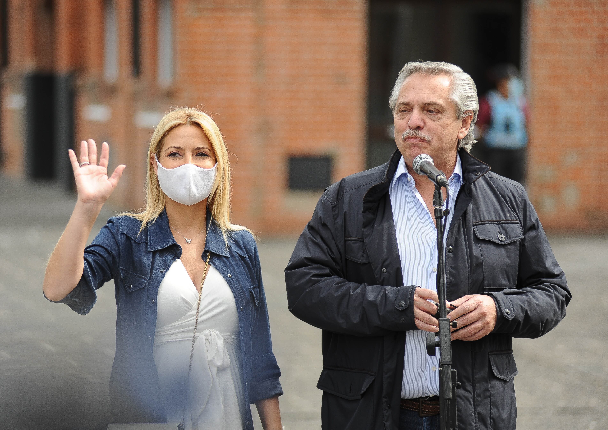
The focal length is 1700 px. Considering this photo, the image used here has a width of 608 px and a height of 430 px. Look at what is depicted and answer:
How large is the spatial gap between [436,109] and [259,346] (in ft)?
3.63

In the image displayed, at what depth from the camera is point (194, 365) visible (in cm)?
596

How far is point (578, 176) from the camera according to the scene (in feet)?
79.3

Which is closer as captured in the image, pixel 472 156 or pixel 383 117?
pixel 472 156

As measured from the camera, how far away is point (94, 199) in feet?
18.5

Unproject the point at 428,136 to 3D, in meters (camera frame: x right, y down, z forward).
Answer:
(0.46, -0.29, 6.28)

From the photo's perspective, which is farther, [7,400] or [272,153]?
[272,153]

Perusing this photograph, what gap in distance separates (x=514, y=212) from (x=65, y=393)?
1.93 meters

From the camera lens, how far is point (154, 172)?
6.41 meters

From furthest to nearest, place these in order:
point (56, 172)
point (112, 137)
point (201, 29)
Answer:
1. point (56, 172)
2. point (112, 137)
3. point (201, 29)

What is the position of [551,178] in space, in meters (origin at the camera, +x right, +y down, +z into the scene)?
(3.50, -0.52, 24.08)

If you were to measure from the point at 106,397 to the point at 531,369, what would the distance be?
7103mm

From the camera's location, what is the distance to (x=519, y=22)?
24.6 meters

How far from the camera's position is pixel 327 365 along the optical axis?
6422 millimetres

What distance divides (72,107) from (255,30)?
1559 centimetres

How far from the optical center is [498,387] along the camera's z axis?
6152 mm

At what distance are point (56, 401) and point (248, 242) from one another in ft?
4.55

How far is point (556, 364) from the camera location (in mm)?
12922

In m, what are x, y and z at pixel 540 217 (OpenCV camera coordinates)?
(3.34, 0.03, 24.05)

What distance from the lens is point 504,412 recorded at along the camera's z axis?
6180 millimetres

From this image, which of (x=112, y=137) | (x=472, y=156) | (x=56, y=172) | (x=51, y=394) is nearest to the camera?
(x=51, y=394)

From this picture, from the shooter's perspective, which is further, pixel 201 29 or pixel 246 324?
pixel 201 29

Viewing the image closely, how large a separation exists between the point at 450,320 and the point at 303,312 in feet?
2.57
